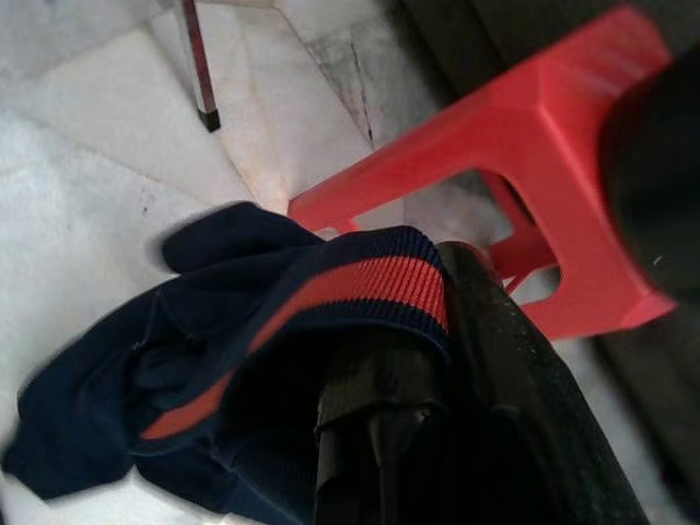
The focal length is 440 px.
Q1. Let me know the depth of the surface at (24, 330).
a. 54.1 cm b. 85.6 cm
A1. a. 54.1 cm

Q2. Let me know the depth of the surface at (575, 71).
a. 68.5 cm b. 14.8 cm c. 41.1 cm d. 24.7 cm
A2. c. 41.1 cm

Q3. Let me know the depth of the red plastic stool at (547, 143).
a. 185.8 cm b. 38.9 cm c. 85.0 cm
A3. b. 38.9 cm

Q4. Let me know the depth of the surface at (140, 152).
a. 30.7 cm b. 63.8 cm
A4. b. 63.8 cm

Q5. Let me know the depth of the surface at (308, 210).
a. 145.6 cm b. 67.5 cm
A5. b. 67.5 cm

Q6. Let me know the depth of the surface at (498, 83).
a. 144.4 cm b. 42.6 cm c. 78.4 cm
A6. b. 42.6 cm

